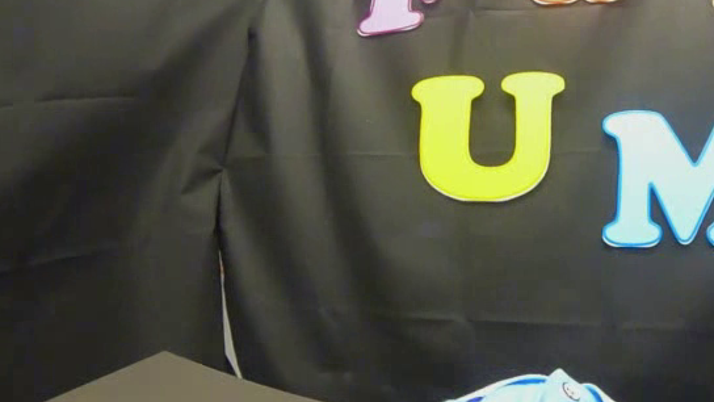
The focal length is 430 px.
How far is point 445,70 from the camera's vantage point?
0.909m

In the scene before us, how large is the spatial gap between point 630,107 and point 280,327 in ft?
3.097

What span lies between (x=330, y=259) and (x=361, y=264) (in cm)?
7.6

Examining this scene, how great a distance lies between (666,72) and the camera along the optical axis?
2.130 feet

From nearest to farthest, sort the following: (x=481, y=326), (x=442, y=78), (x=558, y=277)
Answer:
1. (x=558, y=277)
2. (x=481, y=326)
3. (x=442, y=78)

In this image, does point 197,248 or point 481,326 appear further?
point 197,248

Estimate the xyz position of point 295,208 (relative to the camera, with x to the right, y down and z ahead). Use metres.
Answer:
(-0.142, 0.015, 0.988)

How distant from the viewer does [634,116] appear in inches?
26.54

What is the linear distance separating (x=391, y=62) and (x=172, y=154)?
21.90 inches

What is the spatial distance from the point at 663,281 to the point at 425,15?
2.812 feet

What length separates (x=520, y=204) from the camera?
0.799 metres

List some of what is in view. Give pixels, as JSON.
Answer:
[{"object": "black cloth wall", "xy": [71, 170]}]

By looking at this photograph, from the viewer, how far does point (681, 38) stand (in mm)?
637

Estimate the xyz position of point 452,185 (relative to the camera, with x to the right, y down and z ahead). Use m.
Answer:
(0.195, -0.037, 0.880)

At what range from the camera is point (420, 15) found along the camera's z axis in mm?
947

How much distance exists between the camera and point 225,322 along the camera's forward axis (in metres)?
1.029

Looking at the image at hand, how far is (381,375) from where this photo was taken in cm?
92.4

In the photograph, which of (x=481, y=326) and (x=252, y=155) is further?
(x=252, y=155)
